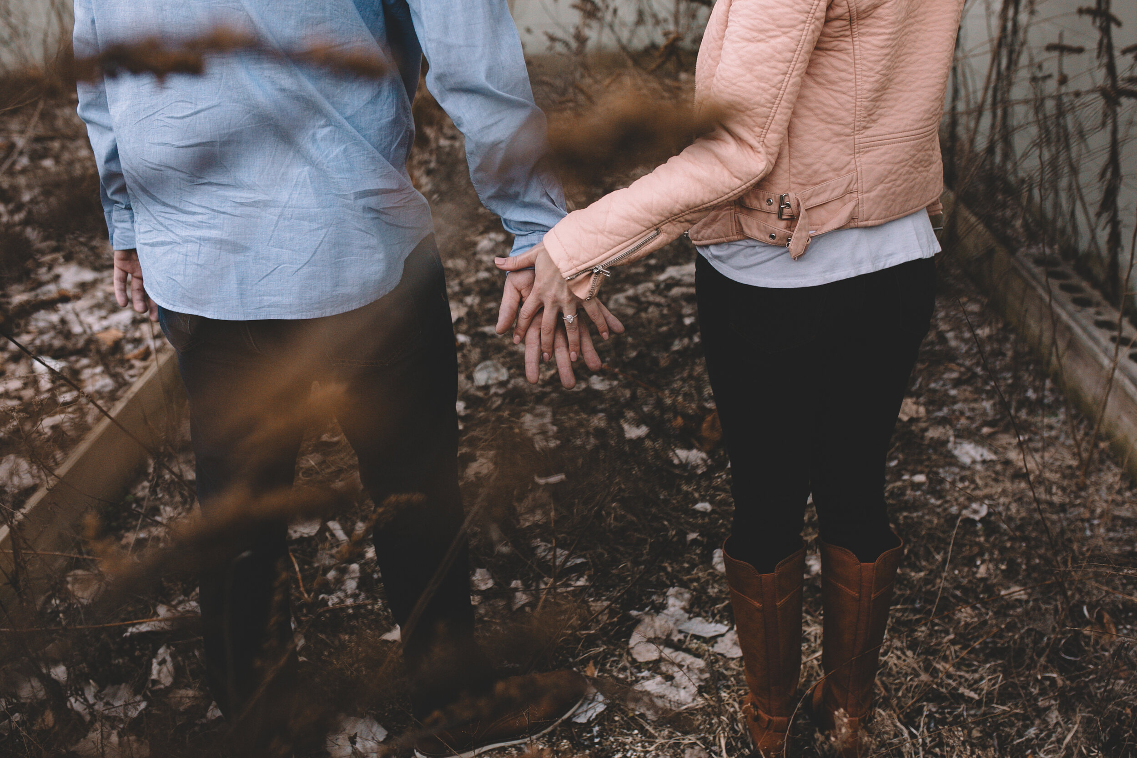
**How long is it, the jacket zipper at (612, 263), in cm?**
around 15 centimeters

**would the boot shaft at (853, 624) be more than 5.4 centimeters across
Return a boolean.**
true

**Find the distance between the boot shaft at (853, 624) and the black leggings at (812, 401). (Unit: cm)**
around 46 centimeters

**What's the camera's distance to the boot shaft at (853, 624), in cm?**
around 179 centimeters

